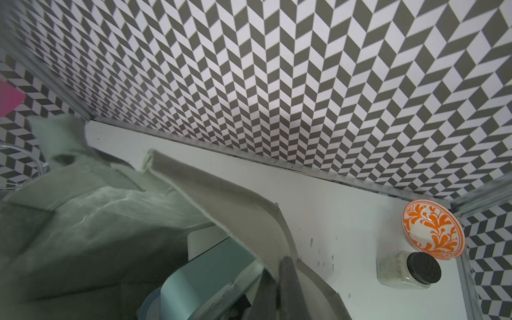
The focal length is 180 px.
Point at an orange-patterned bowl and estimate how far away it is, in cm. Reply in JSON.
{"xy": [431, 227], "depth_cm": 40.3}
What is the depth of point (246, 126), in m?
0.464
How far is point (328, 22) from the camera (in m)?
0.250
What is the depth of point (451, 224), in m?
0.379
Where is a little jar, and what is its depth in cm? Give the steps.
Pixel: (406, 270)
Edges: (377, 269), (440, 270)
Apparent span = √((440 - 377)² + (270 - 269)²) = 63 px
Physical span ≈ 10.9 cm
Depth = focal length × physical span / apparent span = 180 × 10.9 / 63 = 31.1 cm
